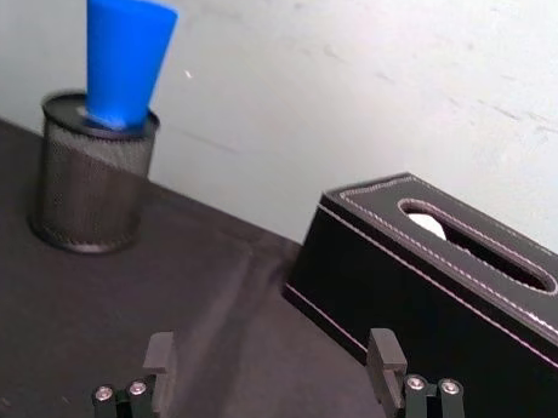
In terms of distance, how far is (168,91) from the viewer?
71.0cm

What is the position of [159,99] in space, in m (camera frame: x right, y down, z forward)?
(-0.184, -0.169, 0.719)

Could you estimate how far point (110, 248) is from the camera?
1.154 ft

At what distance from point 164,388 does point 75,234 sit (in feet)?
0.74

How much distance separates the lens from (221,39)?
0.66 metres

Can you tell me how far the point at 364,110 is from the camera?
642 millimetres

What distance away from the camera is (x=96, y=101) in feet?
1.06

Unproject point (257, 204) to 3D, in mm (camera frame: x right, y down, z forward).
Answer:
(-34, -8, 743)

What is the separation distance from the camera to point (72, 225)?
0.33m

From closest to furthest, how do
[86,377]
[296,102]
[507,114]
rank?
1. [86,377]
2. [507,114]
3. [296,102]

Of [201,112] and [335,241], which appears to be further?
[201,112]

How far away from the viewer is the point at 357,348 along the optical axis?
33.7cm

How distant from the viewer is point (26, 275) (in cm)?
30.6

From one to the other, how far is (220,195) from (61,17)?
0.38 metres

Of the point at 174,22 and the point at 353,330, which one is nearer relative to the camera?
the point at 174,22

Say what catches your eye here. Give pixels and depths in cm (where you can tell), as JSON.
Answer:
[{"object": "black tissue box", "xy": [473, 305], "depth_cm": 27.9}, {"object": "black wire-mesh pen holder", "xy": [91, 172]}, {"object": "blue cup", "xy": [126, 56], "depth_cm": 30.7}]

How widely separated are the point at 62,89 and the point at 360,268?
0.65 meters

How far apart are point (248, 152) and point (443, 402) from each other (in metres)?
0.60
